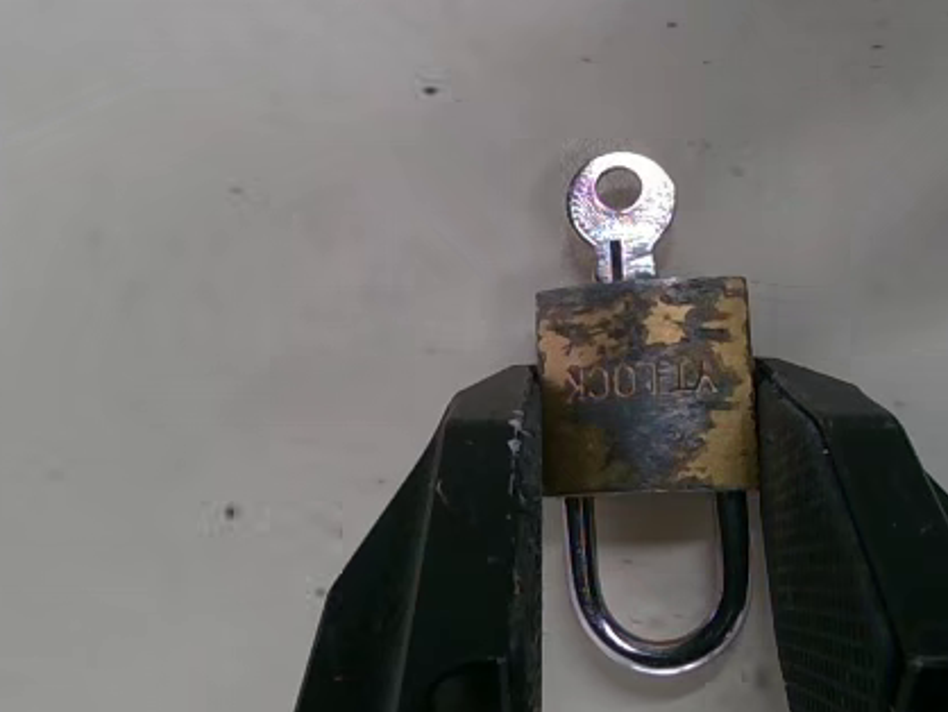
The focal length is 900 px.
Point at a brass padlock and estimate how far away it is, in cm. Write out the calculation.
Pixel: (642, 386)
Opposite edges: (638, 154), (657, 673)
Apparent size = sqrt((657 - 638)^2 + (673 - 154)^2) = 519 px
Actual size: about 5.8 cm
Distance from the camera = focal length * actual size / apparent size = 900 * 5.8 / 519 = 10.1 cm
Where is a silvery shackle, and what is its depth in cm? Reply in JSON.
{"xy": [656, 588], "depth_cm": 9.7}
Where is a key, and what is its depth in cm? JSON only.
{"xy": [620, 212], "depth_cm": 10.6}
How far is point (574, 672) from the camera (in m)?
0.10
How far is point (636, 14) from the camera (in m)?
0.11
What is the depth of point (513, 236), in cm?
10.9
